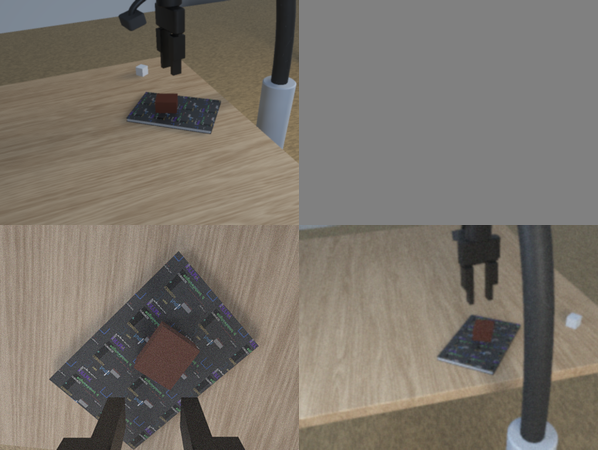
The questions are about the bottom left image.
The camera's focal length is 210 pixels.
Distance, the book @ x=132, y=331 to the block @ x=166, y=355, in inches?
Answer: 2.1 in.
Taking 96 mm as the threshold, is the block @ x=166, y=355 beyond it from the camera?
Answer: Yes.
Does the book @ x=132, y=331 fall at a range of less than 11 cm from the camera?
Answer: No.
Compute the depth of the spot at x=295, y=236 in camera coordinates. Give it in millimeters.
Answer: 221 mm.
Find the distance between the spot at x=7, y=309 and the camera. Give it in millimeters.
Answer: 251 mm.
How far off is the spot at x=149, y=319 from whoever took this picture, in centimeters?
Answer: 23.9 cm.
